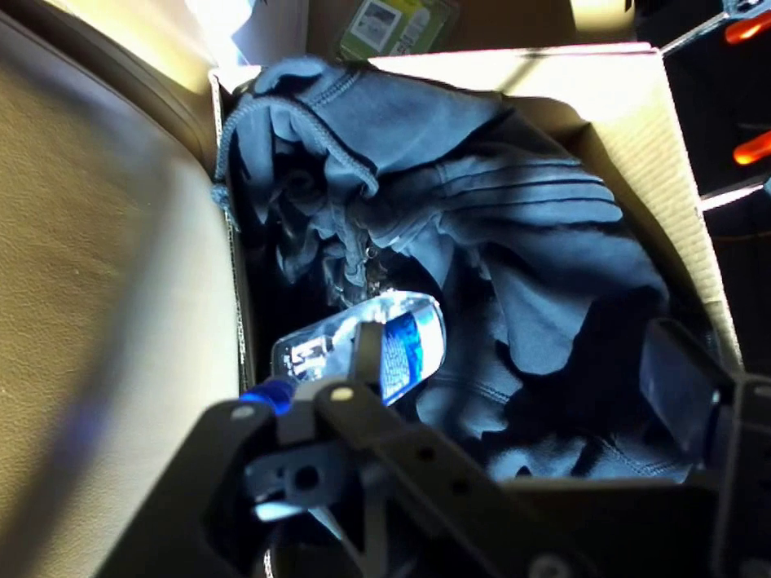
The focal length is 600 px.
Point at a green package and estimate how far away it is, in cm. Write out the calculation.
Pixel: (398, 28)
Endpoints: (345, 30), (447, 30)
Size in the image = 447 - 345 = 102 px
Physical size ≈ 10.6 cm
Depth = focal length × physical size / size in the image = 600 × 10.6 / 102 = 62.4 cm
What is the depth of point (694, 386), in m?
0.141
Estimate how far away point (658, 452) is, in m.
0.364
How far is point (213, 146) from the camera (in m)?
0.416
